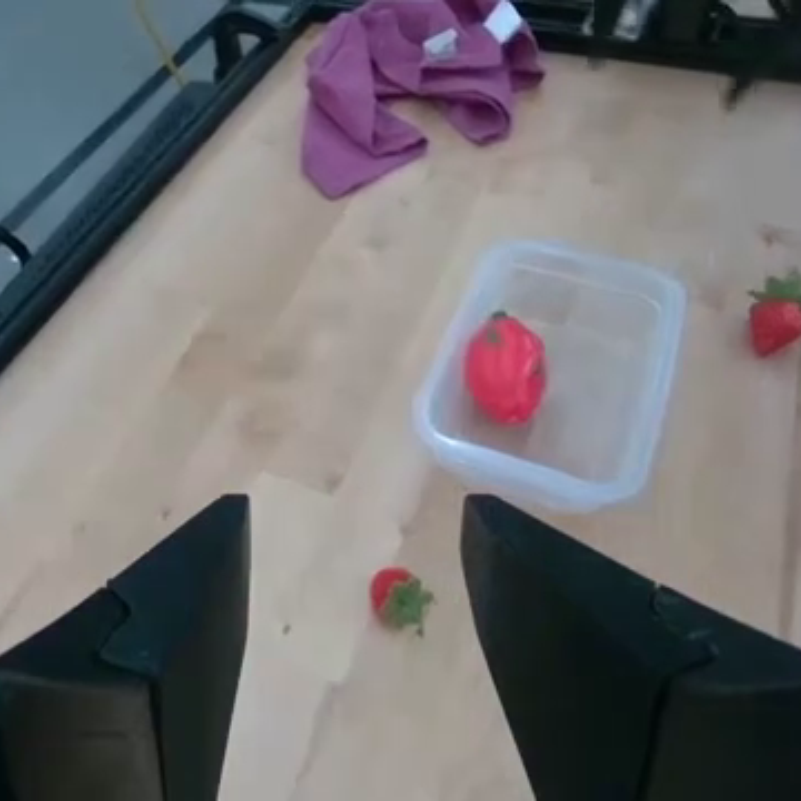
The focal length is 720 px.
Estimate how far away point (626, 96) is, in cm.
62.9
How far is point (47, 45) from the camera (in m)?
2.58
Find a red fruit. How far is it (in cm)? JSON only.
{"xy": [506, 379], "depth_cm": 40.3}
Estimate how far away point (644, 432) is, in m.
0.37
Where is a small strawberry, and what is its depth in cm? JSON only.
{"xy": [784, 310], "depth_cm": 43.4}
